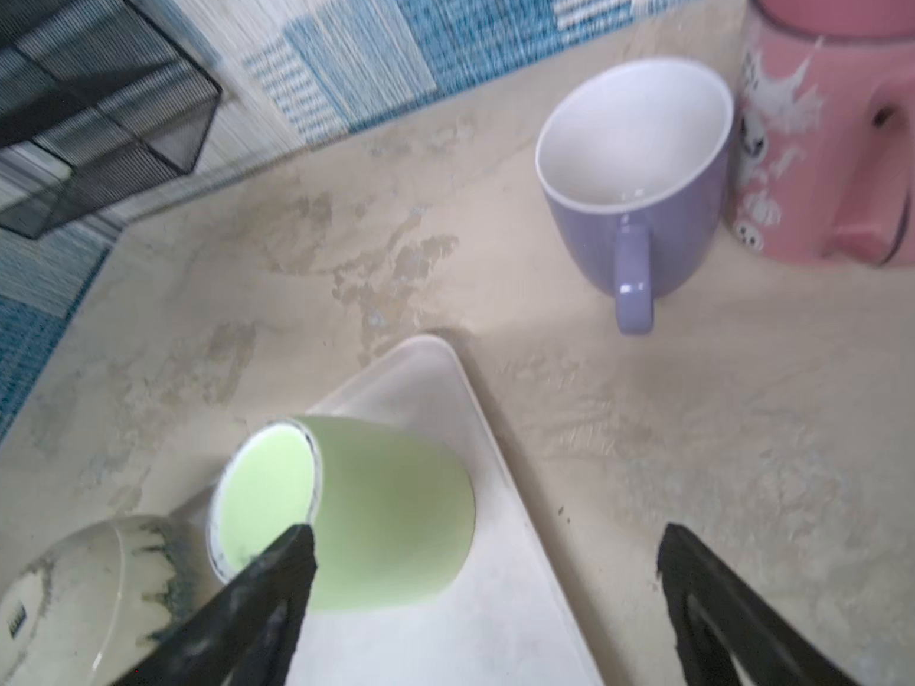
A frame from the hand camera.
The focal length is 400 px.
Query: Splitting the photo into two halves along a vertical line through the gripper, is the light green mug missing from the left or right part?
Result: right
Query: Gripper's leading side when heading for the light green mug, camera view: right or left?
Result: left
